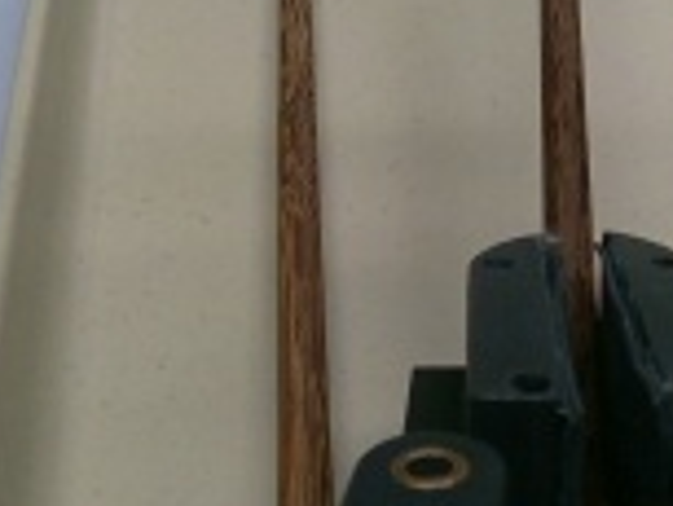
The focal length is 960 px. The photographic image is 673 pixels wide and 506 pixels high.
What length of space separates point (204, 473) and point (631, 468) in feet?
0.183

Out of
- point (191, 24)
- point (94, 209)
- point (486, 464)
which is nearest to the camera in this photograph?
point (486, 464)

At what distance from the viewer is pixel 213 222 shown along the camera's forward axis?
0.460 ft

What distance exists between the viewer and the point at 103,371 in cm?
12.5

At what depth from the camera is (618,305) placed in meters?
0.089

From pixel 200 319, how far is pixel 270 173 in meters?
0.027

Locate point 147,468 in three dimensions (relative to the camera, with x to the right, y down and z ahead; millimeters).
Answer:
(-22, 26, 118)

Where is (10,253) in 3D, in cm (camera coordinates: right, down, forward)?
(-3.9, 0.0, 12.3)

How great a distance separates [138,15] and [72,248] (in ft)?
0.164

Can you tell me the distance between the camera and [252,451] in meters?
0.119

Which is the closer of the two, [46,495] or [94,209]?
[46,495]

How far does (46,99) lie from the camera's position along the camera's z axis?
143mm

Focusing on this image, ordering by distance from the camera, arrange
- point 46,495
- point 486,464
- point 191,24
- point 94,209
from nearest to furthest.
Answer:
point 486,464 → point 46,495 → point 94,209 → point 191,24

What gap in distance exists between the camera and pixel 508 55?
0.541 feet

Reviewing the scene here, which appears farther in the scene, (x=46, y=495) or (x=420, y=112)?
(x=420, y=112)

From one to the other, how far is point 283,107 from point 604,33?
0.207 feet

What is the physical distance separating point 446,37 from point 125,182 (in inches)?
2.40

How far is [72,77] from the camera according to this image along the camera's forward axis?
15.3 cm

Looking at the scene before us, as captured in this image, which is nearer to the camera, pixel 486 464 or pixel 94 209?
pixel 486 464

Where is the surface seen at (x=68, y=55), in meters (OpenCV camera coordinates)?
(-0.040, -0.030, 0.154)

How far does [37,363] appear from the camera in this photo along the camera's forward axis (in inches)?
4.83

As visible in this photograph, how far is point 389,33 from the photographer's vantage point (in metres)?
0.167
